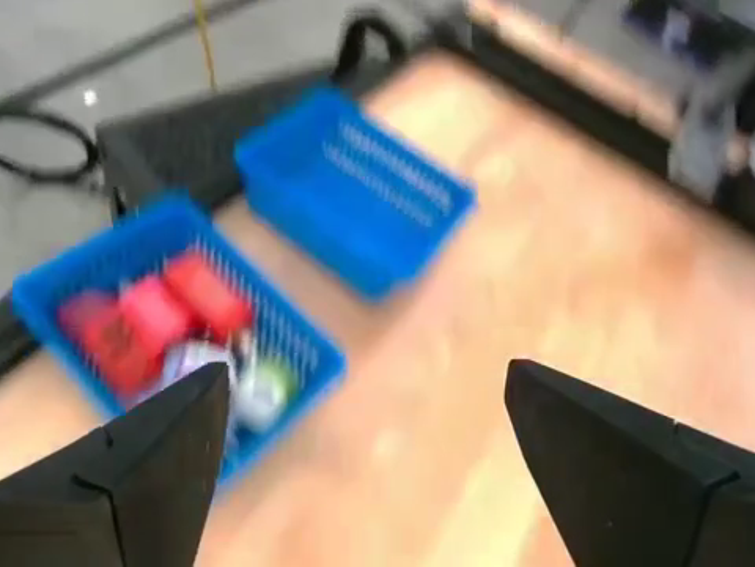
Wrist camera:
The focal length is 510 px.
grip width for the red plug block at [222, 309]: 24 mm
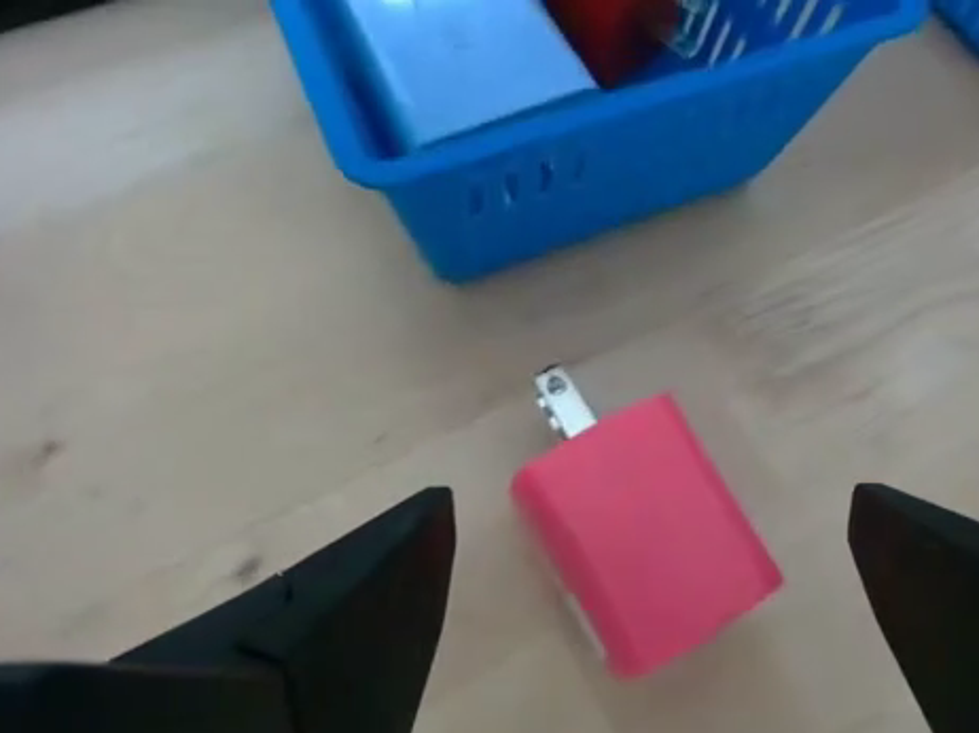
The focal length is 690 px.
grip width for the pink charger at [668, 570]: 31 mm
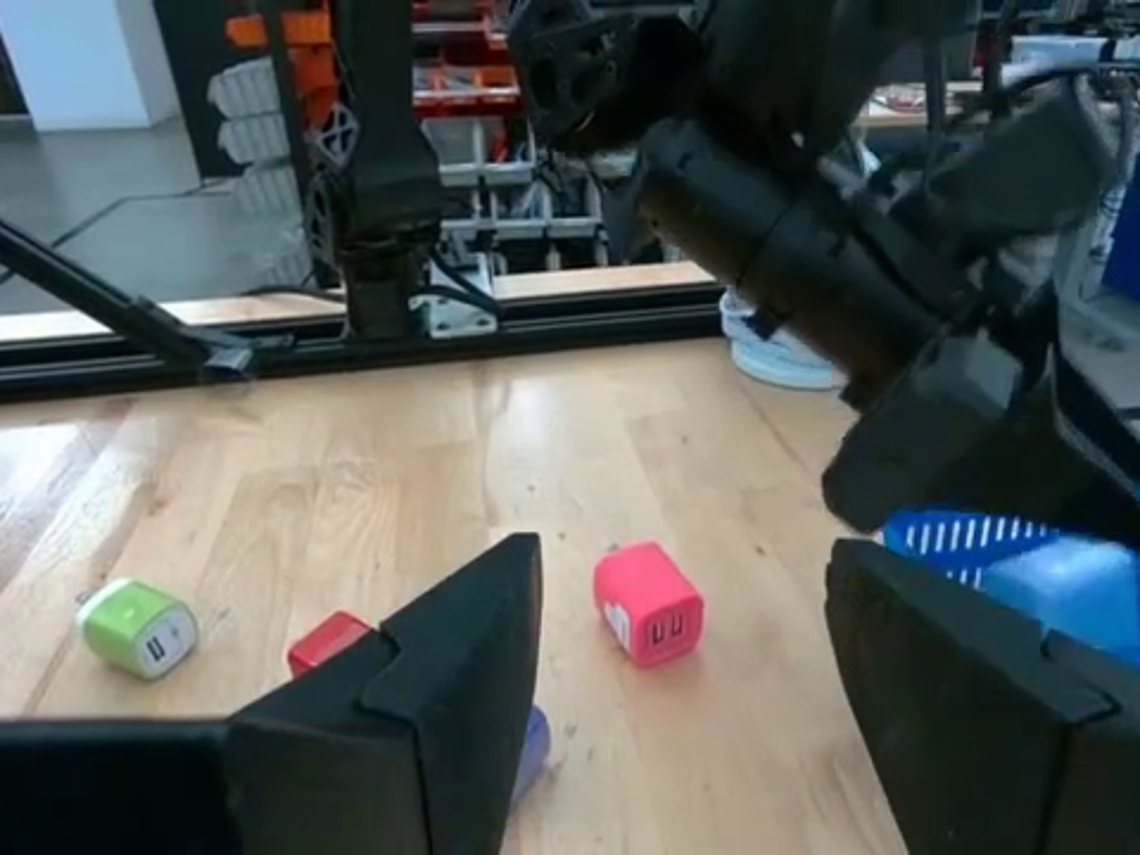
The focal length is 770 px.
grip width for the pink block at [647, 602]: 37 mm
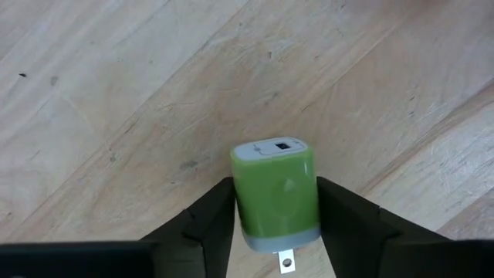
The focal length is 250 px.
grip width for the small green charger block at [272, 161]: 28 mm
